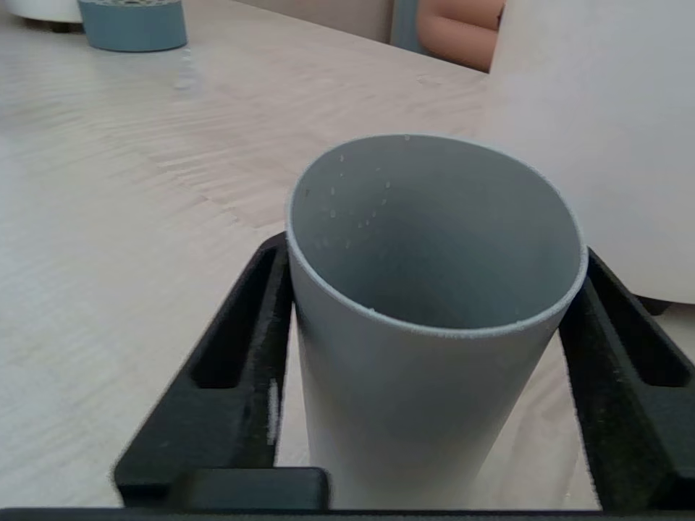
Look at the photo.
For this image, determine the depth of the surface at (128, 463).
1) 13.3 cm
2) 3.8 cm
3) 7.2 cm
3
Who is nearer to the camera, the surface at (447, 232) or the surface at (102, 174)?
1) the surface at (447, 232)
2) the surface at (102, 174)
1
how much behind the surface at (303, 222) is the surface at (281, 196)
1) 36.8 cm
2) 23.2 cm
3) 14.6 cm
2
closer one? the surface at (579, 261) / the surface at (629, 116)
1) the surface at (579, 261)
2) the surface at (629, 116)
1
